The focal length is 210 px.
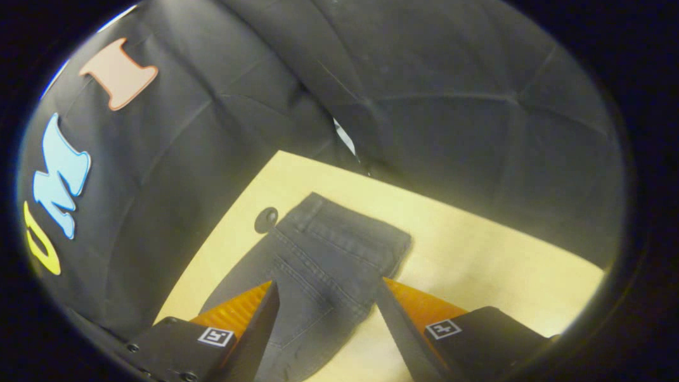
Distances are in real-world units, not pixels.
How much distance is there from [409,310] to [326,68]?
48.7 centimetres

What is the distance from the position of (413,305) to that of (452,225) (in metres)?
0.127

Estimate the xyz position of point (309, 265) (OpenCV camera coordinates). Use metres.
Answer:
(-0.034, 0.098, 0.220)

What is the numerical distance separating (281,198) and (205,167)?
27.3 cm

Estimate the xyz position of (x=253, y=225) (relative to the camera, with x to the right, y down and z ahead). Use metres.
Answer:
(-0.146, 0.067, 0.322)

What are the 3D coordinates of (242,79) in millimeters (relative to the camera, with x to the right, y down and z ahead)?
(-232, -318, 390)

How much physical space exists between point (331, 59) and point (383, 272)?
447 millimetres

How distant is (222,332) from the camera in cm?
5.6

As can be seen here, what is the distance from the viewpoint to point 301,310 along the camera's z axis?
7.25 inches

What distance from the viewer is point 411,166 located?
0.534 m

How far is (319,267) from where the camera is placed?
214 mm

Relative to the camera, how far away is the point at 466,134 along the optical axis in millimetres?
354

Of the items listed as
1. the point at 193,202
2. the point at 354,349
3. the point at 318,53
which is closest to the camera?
the point at 354,349

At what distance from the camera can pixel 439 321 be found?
7.0cm

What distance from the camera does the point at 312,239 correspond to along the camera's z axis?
243 mm

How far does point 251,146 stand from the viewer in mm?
497

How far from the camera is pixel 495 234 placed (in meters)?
0.160

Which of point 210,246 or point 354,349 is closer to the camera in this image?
point 354,349

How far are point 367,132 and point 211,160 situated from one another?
417 mm

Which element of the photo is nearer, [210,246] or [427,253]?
[427,253]

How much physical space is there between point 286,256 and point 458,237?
0.203 meters

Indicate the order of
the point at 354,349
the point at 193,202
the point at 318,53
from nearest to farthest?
the point at 354,349, the point at 318,53, the point at 193,202

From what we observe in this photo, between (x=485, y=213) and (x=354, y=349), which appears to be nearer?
(x=354, y=349)
